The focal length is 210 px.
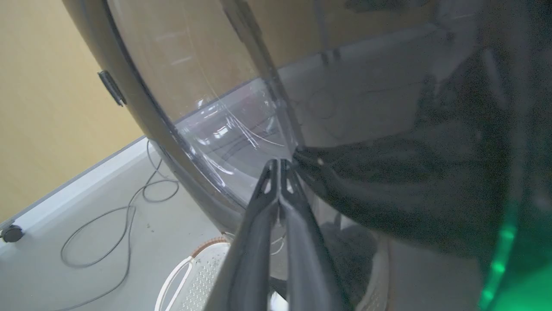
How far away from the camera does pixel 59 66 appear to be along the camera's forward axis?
2.308 feet

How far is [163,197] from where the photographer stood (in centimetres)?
79.3

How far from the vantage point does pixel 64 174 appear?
0.81 meters

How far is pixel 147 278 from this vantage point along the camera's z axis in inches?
22.65

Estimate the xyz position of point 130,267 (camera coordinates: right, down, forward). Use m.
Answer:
(-0.427, 0.334, 0.606)

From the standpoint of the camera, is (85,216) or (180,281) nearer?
(180,281)

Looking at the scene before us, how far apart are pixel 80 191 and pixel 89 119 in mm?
316

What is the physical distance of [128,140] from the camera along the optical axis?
96.7 centimetres

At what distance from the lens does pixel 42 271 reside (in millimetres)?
635

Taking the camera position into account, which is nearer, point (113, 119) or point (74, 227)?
point (74, 227)

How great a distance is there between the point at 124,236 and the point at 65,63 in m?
0.65

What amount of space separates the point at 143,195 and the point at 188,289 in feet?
1.74

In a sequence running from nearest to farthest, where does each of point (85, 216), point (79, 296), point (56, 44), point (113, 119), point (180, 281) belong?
point (180, 281)
point (79, 296)
point (56, 44)
point (85, 216)
point (113, 119)

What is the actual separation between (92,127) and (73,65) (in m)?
0.24

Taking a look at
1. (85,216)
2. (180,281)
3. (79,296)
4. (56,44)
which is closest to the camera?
(180,281)

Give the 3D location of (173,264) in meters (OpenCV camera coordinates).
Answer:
(-0.292, 0.314, 0.594)

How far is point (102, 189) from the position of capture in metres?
0.89

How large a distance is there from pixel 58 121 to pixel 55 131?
3.9cm

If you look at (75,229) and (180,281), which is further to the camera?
(75,229)

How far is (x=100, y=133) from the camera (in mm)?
869

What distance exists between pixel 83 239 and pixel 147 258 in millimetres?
300

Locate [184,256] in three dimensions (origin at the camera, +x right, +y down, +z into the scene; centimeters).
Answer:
(-26.5, 29.7, 60.8)

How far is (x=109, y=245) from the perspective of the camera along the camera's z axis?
674 mm
